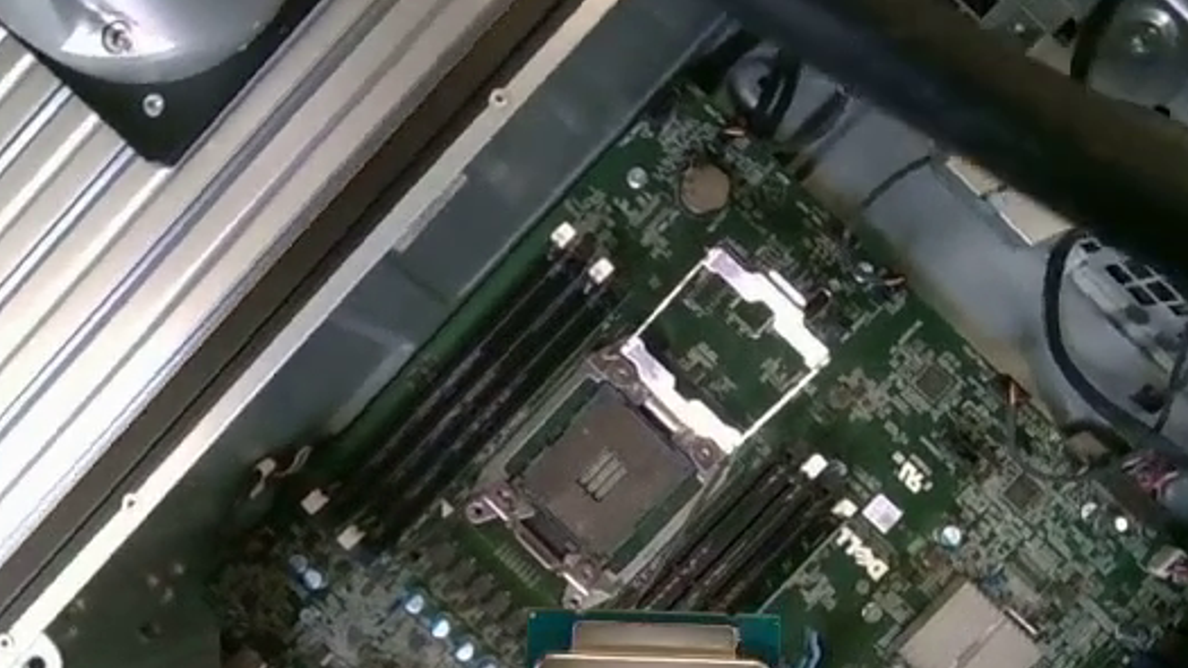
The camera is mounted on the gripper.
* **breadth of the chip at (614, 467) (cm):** 5.7
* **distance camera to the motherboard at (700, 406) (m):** 0.360
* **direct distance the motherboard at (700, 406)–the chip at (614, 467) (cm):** 4.4
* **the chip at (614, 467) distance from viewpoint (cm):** 37.1
